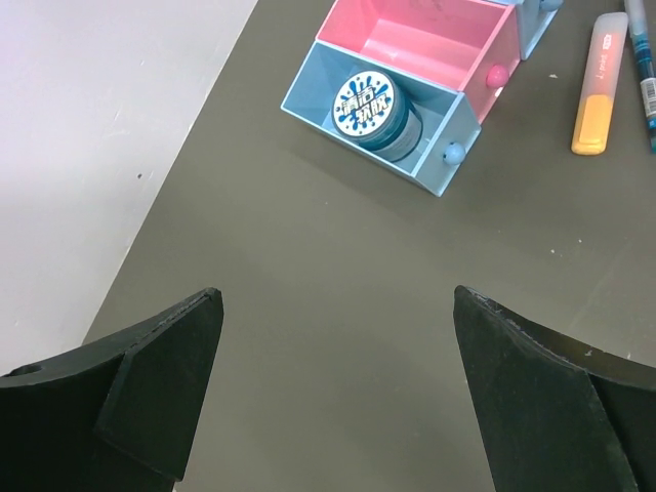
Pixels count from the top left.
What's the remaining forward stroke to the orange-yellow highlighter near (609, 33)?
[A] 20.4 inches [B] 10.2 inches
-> B
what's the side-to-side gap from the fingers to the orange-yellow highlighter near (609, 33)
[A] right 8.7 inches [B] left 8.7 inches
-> A
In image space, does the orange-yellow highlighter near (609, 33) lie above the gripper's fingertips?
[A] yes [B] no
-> A
